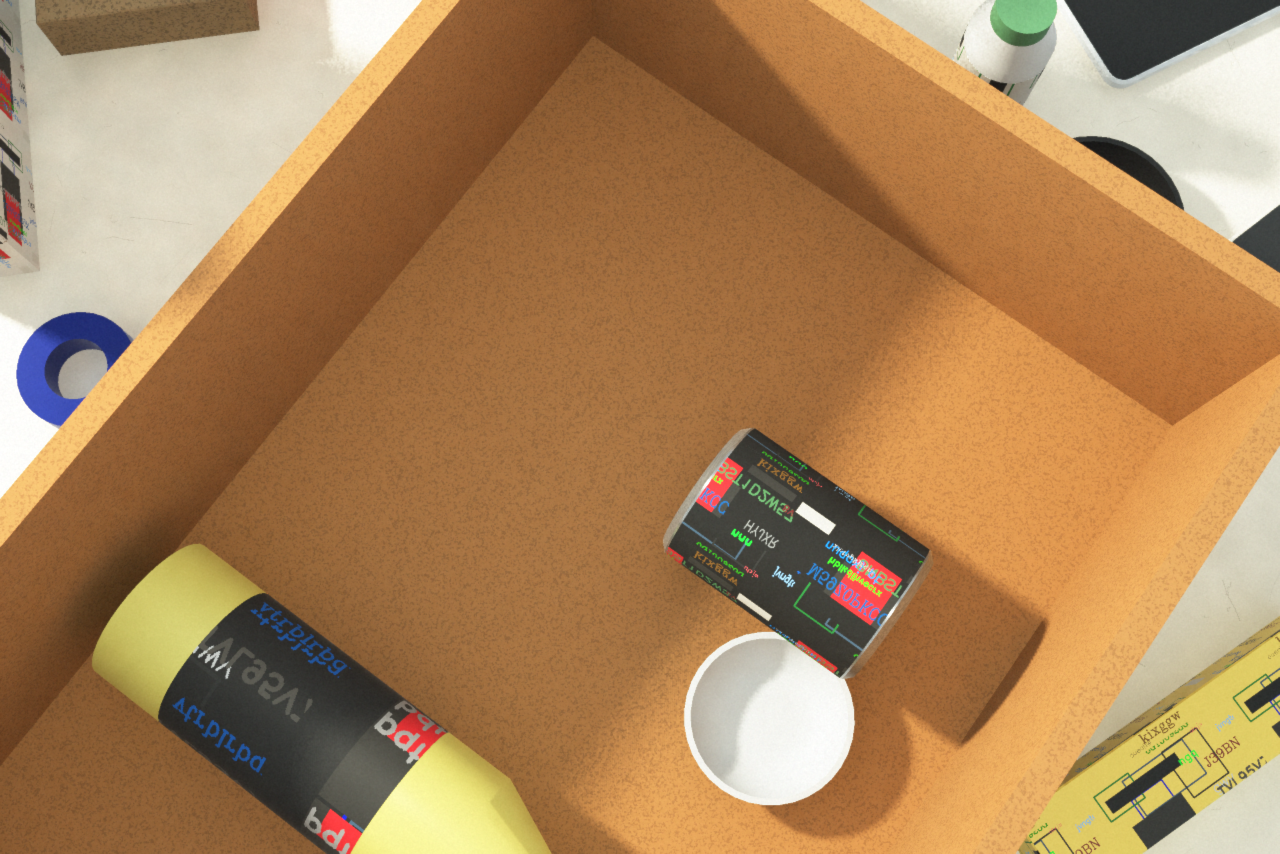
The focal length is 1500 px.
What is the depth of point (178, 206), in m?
0.807
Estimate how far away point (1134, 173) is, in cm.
79.9
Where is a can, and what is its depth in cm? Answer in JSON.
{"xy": [797, 552], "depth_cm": 68.0}
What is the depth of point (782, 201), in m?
0.806
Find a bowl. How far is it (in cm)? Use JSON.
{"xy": [768, 720], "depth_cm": 73.8}
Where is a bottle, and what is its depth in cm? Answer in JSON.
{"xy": [1009, 44], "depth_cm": 74.4}
